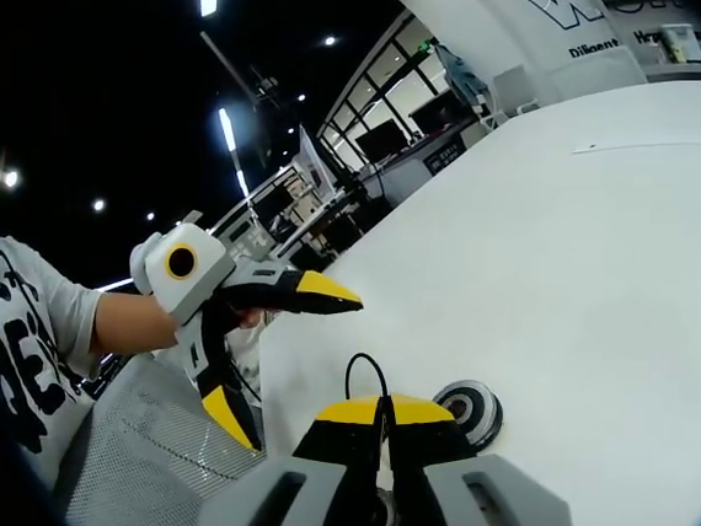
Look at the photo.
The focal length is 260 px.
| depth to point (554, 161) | 11.6 inches |
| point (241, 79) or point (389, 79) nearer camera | Point (241, 79) |
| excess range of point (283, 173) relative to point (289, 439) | 154.1 inches |
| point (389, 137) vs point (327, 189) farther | Point (389, 137) |
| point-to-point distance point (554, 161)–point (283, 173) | 169.6 inches |
